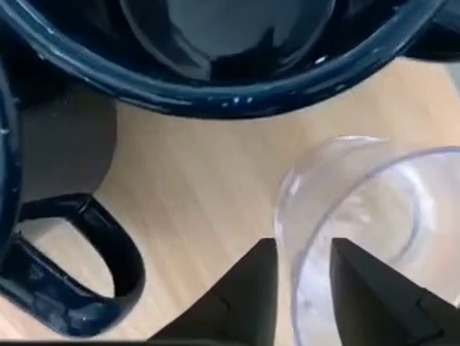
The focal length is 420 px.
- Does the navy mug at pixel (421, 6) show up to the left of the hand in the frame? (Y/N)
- N.
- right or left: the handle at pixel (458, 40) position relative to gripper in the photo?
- Right.
